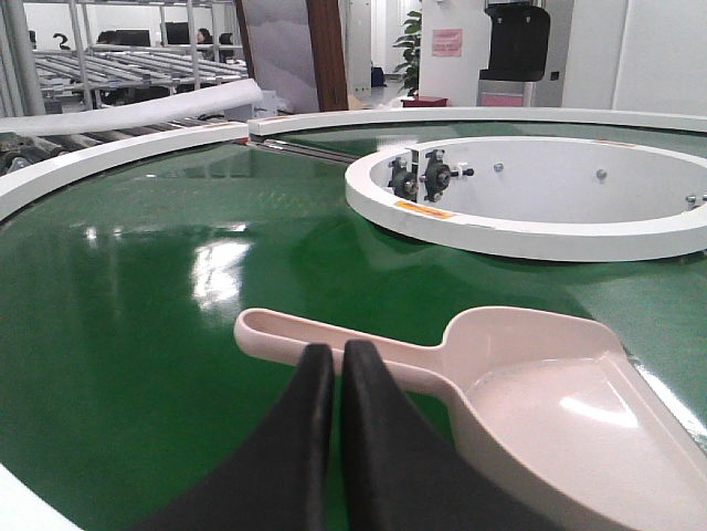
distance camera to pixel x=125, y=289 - 57.0 centimeters
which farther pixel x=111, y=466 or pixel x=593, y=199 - Pixel x=593, y=199
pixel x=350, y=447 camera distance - 10.5 centimeters
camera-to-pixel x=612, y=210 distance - 106.9 centimeters
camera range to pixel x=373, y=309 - 52.6 centimeters
